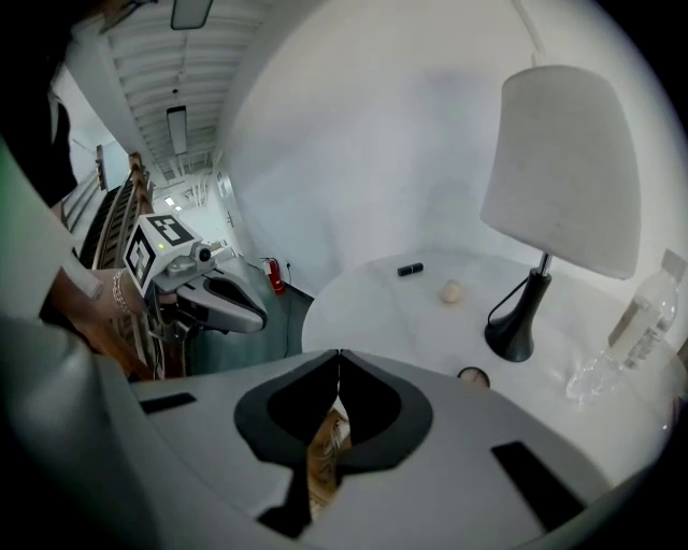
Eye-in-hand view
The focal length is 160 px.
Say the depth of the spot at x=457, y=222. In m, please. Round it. 0.47 m
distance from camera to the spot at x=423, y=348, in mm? 241 mm
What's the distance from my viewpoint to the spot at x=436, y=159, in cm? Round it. 43 cm
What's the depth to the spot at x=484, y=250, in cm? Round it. 44 cm
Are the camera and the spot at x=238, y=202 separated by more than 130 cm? yes
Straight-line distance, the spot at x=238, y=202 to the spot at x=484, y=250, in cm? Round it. 281 cm
